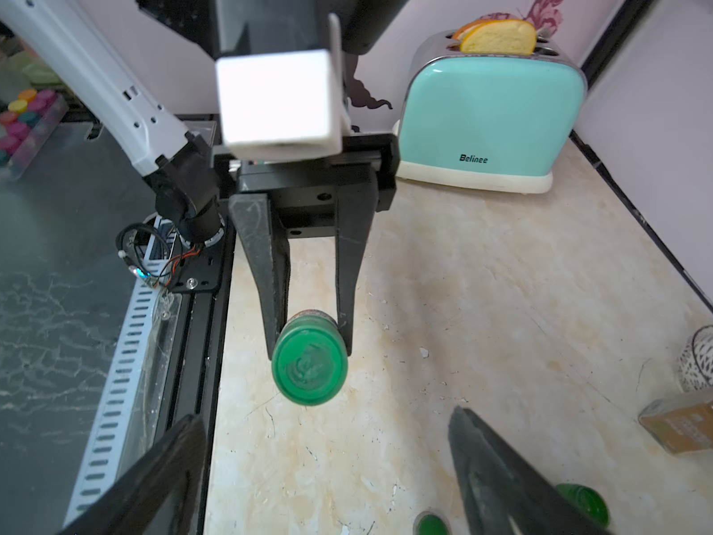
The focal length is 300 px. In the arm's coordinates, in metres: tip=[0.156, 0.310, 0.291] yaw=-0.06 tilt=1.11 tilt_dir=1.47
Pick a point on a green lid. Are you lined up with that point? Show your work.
Green lid: pixel (310, 355)
Spot straight below the gripper: (307, 477)
Gap right in the image ~ -0.005 m
Gap up in the image ~ 0.029 m
Image right, in the arm's axes = (cos(yaw), sin(yaw)) = (cos(-0.06), sin(-0.06)) = (0.998, -0.060)
Image up, in the arm's axes = (-sin(yaw), cos(yaw)) = (0.060, 0.998)
Move = gap right * image right + gap up * image up = -0.005 * (0.998, -0.060) + 0.029 * (0.060, 0.998) = (-0.003, 0.029) m
Target = tip + move = (0.156, 0.310) + (-0.003, 0.029) = (0.153, 0.339) m
Distance to move = sqrt((-0.003)**2 + 0.029**2) = 0.029 m
Lined up (within 0.02 m)? 0.029 >= 0.02, so no
